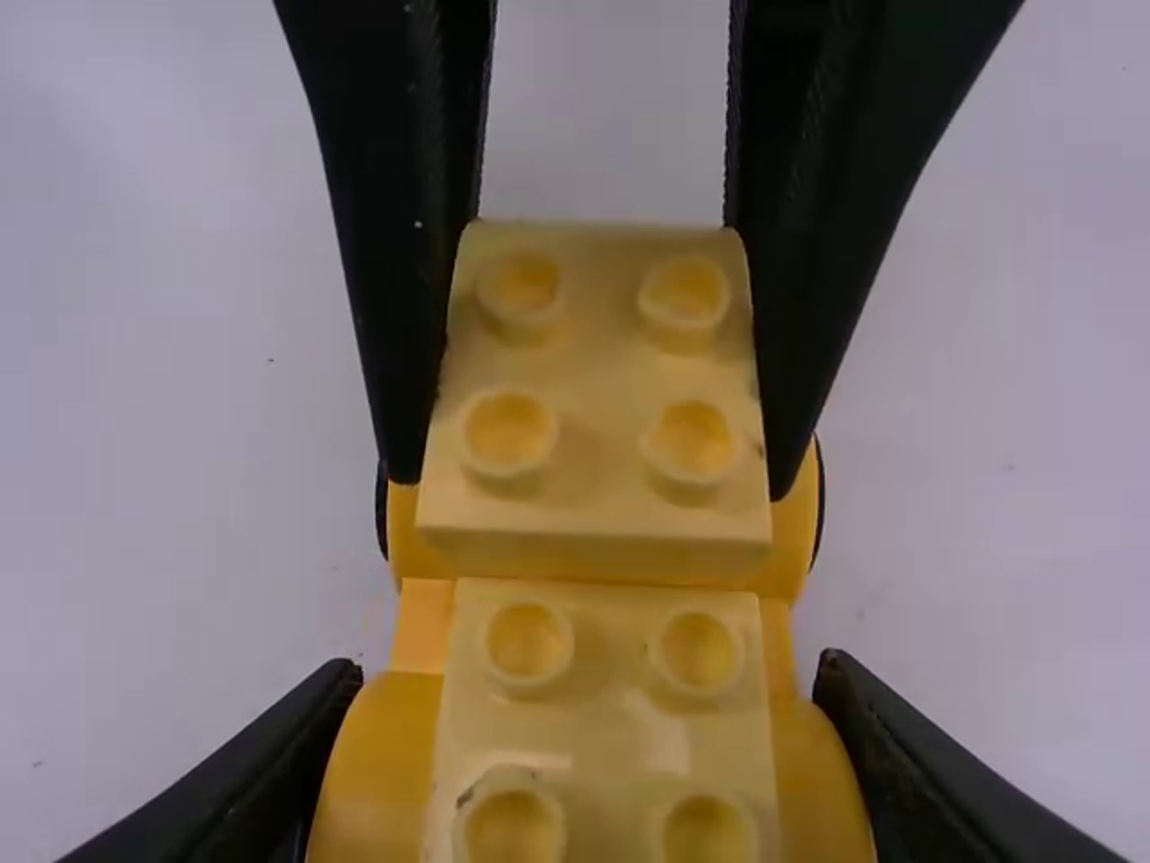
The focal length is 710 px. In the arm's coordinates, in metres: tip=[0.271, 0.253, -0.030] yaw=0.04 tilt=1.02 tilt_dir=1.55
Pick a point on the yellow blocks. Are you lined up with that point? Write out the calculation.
Yellow blocks: pixel (601, 398)
Going straight down, the gripper lands at: (582, 698)
Gap right in the image ≈ -0.001 m
Gap up in the image ≈ 0.020 m
Image right, in the arm's axes = (cos(yaw), sin(yaw)) = (cos(0.04), sin(0.04)) = (0.999, 0.040)
Image up, in the arm's axes = (-sin(yaw), cos(yaw)) = (-0.040, 0.999)
Move = gap right × image right + gap up × image up = -0.001 × (0.999, 0.040) + 0.020 × (-0.040, 0.999) = (-0.002, 0.020) m
Target = tip + move = (0.271, 0.253) + (-0.002, 0.020) = (0.269, 0.273) m
Distance to move = √((-0.002)² + 0.020²) = 0.02010 m
Lined up (within 0.02 m)? 0.02010 ≥ 0.02, so no
